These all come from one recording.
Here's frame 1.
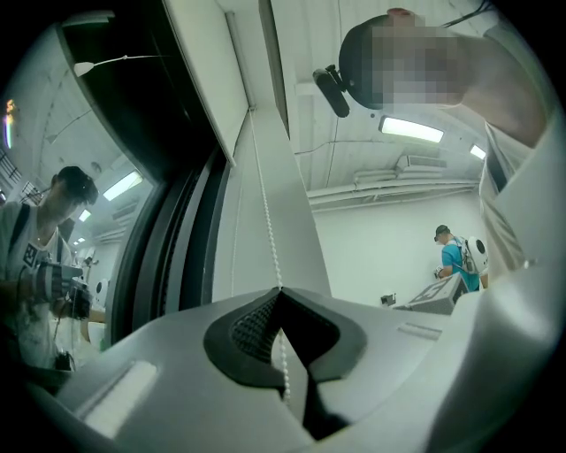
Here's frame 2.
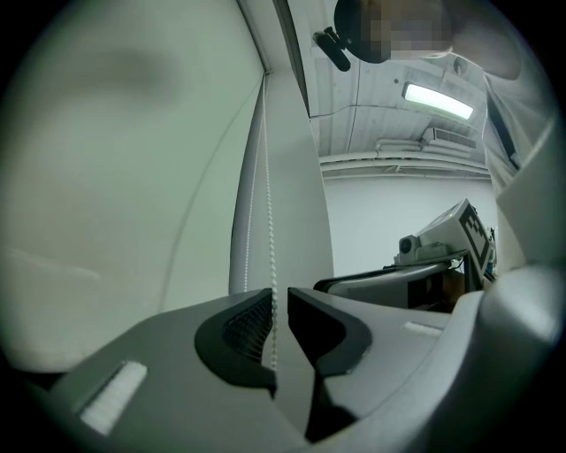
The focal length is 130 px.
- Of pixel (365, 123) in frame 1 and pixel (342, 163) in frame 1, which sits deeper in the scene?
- pixel (342, 163) in frame 1
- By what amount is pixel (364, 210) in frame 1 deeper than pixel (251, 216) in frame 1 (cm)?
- approx. 178 cm
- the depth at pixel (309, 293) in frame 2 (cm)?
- approx. 9 cm
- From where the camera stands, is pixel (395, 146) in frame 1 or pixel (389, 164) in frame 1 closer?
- pixel (395, 146) in frame 1
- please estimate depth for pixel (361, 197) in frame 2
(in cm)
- approx. 187 cm
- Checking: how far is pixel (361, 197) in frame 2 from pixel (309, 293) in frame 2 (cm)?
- approx. 222 cm
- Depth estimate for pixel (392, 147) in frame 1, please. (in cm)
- approx. 144 cm
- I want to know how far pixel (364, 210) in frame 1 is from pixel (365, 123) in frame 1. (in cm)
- approx. 138 cm
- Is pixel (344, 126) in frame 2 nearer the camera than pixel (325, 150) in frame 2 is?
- yes
